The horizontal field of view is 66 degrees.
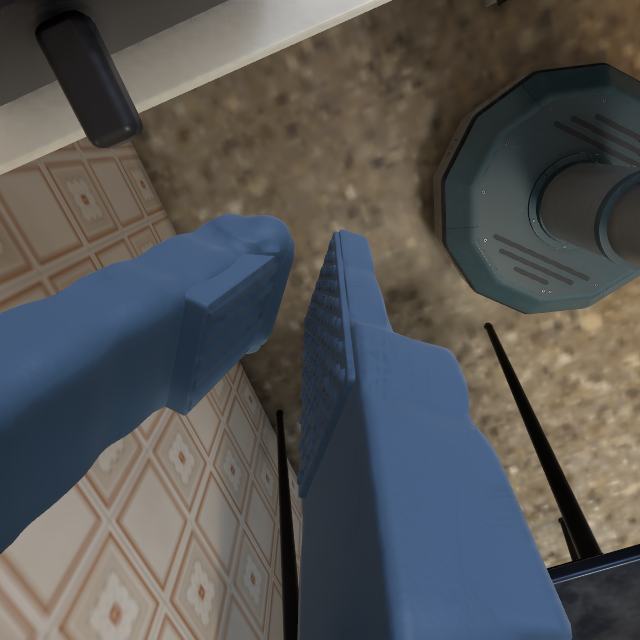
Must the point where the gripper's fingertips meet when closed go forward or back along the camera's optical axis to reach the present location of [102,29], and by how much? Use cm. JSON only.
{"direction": "forward", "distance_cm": 17.7}

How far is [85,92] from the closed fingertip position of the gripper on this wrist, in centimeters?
22.5

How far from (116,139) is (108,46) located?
114mm

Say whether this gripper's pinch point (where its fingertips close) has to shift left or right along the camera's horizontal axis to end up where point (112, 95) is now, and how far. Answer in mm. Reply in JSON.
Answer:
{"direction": "left", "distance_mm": 118}

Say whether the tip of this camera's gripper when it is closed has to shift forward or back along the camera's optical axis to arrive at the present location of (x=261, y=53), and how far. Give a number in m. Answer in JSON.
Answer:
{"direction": "forward", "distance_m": 0.254}

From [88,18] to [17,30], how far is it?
39mm

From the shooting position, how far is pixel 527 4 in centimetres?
107.6

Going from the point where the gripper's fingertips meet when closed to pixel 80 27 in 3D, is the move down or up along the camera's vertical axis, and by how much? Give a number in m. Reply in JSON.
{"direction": "up", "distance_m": 0.149}

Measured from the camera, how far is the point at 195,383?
0.097 m

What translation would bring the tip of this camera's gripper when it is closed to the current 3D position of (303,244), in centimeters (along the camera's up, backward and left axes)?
(18.0, -111.2, 4.1)

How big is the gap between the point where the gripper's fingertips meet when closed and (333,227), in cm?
112.0

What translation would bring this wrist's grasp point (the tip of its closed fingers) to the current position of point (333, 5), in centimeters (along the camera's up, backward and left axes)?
(23.3, -24.0, -1.2)

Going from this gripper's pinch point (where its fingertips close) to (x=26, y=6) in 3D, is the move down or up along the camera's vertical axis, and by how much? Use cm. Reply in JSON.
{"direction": "up", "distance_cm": 14.7}

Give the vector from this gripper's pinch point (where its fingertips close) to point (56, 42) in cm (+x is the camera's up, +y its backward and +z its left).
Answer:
(14.1, -12.9, 14.5)

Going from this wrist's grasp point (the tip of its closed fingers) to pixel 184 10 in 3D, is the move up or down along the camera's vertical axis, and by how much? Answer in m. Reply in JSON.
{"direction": "up", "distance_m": 0.206}

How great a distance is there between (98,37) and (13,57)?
68mm

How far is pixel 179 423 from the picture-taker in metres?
0.899

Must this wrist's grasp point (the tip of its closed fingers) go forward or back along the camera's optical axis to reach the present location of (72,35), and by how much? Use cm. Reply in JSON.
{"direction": "forward", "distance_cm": 12.8}

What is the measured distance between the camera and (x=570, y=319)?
1332 millimetres

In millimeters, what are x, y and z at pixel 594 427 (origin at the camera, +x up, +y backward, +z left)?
(-317, -1450, -809)
